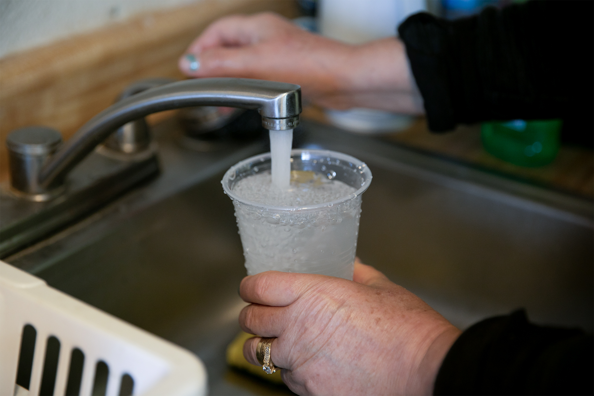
Question: Depth check: which is nearer the camera, point x=140, y=56 or the clear plastic cup near x=301, y=224?
Answer: The clear plastic cup near x=301, y=224

Question: Point x=133, y=24 or point x=429, y=325: which one is nearer the camera?
Answer: Point x=429, y=325

Question: How far from the camera would you say the diamond engagement ring near x=265, y=355 is?
Answer: 524 mm

Question: Depth order question: does the kitchen faucet near x=153, y=102 come after point x=42, y=187 going away from the camera?
Answer: No

Question: Q: distance between the diamond engagement ring near x=265, y=355 and the kitchen faucet near x=153, y=102?
Answer: 172 mm

